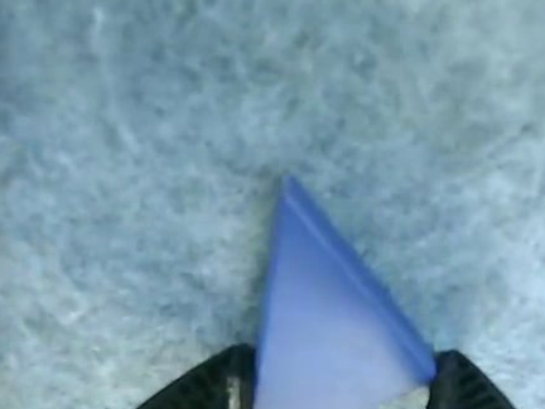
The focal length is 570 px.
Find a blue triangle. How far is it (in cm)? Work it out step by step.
Position in the image: (329, 318)
Endpoints: (261, 317), (420, 336)
Span in pixels = √((420 − 261)² + (336 − 317)²) = 160 px
Real span ≈ 3.0 cm
Depth = focal length × real span / span in pixels = 570 × 3.0 / 160 = 10.7 cm
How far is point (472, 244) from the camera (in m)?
0.100
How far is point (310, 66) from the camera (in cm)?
8.7
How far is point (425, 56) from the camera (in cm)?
8.4
